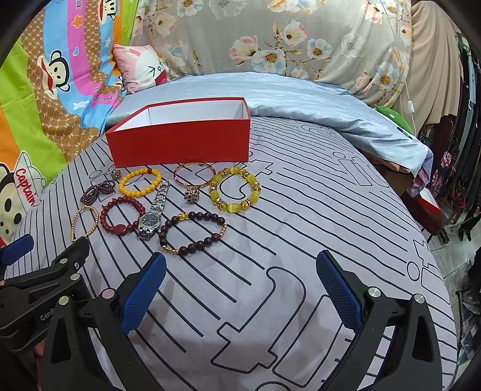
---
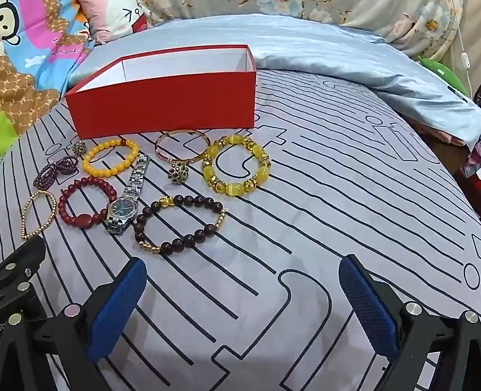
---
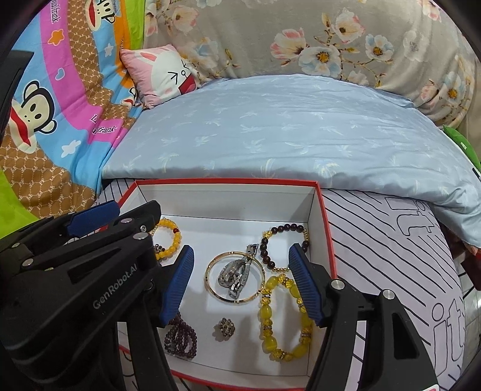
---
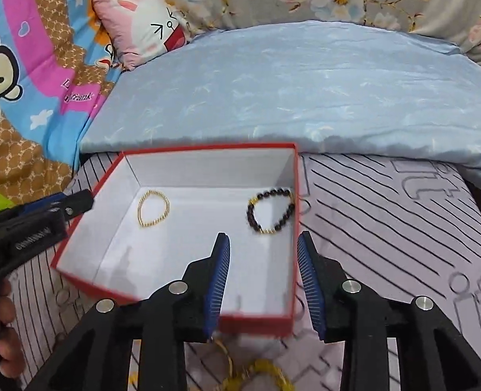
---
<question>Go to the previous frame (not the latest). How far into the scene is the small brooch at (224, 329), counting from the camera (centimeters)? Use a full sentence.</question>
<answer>From where the picture was taken, the small brooch at (224, 329) is about 13.6cm away.</answer>
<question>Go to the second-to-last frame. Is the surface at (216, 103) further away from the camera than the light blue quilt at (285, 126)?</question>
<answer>Yes.</answer>
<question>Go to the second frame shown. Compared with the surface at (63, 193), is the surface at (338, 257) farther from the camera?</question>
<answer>No.</answer>
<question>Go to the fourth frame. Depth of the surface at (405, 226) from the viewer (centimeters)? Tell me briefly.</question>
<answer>The camera depth at the surface at (405, 226) is 22.7cm.</answer>
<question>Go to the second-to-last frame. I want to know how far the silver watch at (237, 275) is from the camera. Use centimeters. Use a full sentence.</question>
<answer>The silver watch at (237, 275) has a depth from the camera of 17.6cm.</answer>
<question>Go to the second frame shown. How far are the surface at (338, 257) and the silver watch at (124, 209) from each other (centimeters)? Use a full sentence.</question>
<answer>The actual distance between the surface at (338, 257) and the silver watch at (124, 209) is close to 16.0cm.</answer>
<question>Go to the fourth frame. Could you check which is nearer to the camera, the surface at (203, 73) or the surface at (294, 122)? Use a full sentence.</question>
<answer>From the camera's viewpoint, the closer of the surface at (203, 73) and the surface at (294, 122) is the surface at (294, 122).</answer>
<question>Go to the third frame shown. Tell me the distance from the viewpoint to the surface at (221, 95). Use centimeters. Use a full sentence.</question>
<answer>In camera coordinates, the surface at (221, 95) has a depth of 63.2cm.</answer>
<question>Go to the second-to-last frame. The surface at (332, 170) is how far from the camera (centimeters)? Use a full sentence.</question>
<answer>The camera sees the surface at (332, 170) at a depth of 24.2cm.</answer>
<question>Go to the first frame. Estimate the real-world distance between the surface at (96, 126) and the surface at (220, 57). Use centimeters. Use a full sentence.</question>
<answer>The segment joining the surface at (96, 126) and the surface at (220, 57) has a length of 91.8cm.</answer>
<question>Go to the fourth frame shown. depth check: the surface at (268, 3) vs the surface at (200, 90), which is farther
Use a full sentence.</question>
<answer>Of the surface at (268, 3) and the surface at (200, 90), the more remote from the camera is the surface at (268, 3).</answer>
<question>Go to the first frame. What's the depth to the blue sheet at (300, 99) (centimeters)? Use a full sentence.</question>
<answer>Along the camera's viewing axis, the blue sheet at (300, 99) is 56.9cm out.</answer>
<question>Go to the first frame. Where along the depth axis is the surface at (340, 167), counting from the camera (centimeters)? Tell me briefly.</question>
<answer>Measured from the camera, the surface at (340, 167) is 27.3cm away.</answer>
